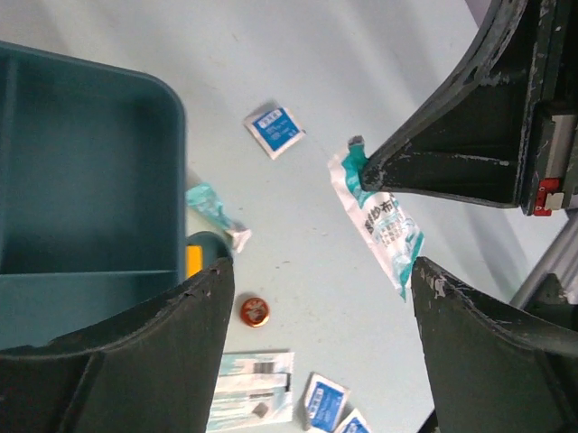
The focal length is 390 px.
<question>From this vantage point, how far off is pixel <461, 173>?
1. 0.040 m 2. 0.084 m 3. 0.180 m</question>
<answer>3</answer>
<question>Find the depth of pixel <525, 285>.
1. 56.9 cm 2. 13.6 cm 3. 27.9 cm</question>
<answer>1</answer>
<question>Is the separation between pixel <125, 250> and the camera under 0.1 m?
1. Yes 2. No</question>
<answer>2</answer>
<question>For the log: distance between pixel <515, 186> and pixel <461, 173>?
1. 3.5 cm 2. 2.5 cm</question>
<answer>2</answer>
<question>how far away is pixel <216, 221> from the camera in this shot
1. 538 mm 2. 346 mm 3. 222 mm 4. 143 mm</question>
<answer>2</answer>
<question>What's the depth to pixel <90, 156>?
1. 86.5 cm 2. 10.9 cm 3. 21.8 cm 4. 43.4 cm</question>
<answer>3</answer>
